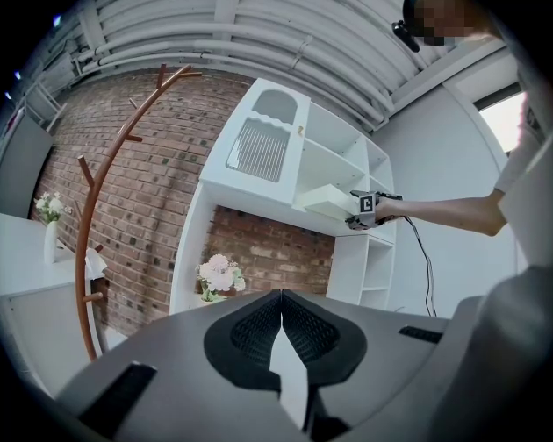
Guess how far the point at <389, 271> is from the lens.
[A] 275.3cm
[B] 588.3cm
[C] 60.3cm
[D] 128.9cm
[C] 60.3cm
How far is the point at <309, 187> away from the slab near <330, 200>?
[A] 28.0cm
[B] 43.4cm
[B] 43.4cm
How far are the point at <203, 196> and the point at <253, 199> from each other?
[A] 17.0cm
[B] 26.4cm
[A] 17.0cm
